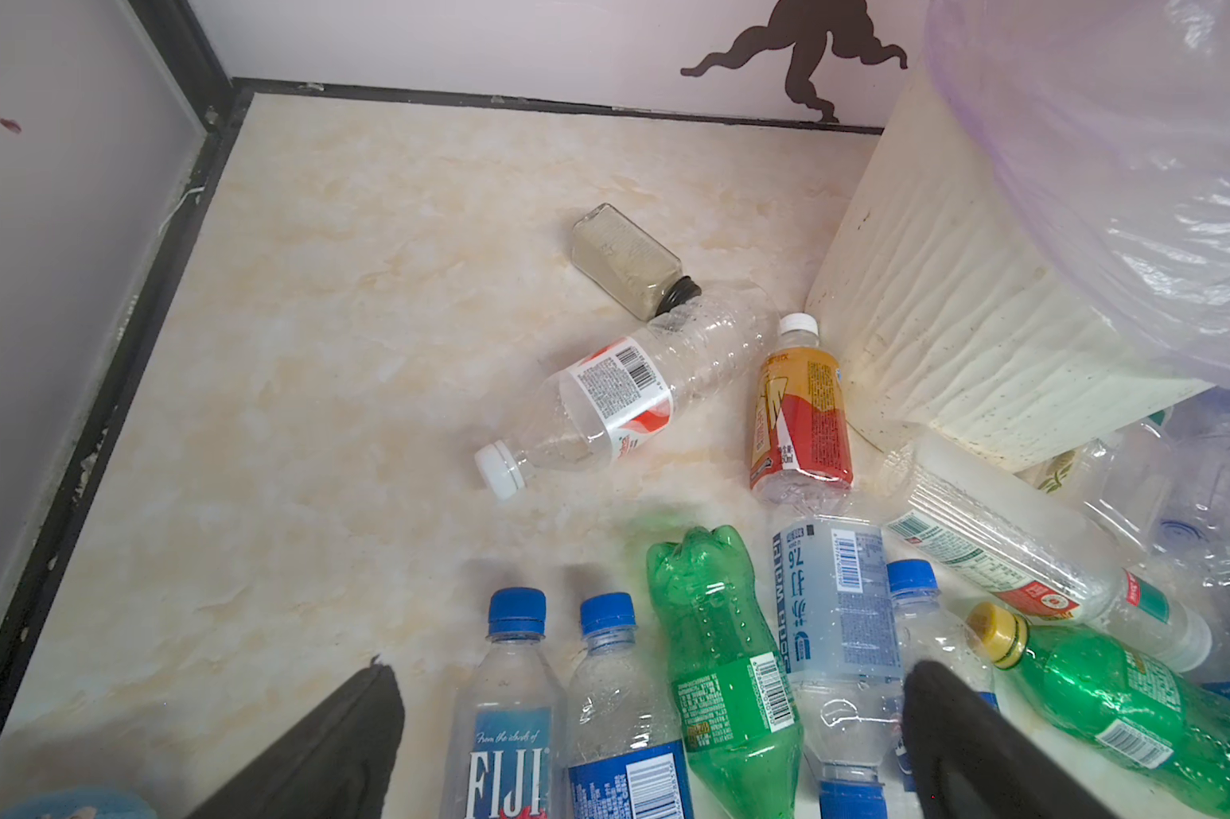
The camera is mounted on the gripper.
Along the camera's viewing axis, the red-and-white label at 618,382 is 326mm out.
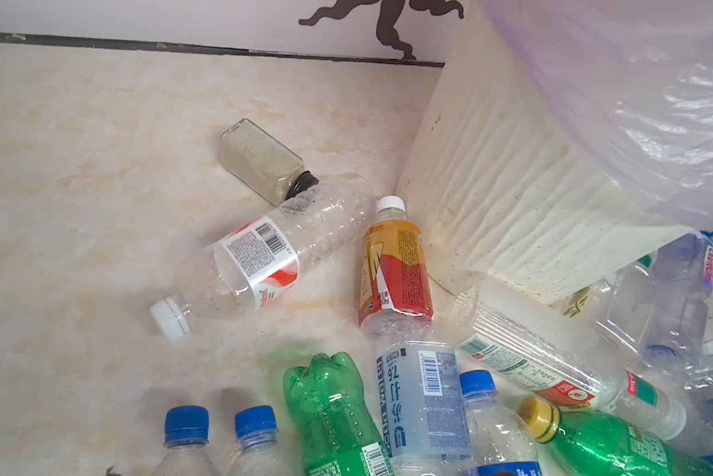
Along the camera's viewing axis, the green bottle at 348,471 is 248mm out.
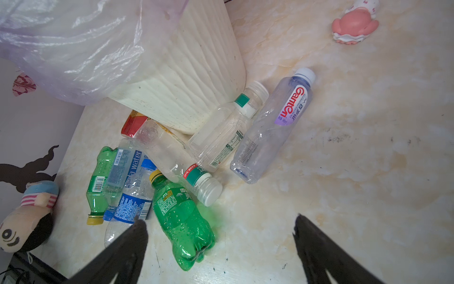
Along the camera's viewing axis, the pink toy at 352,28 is 248mm out.
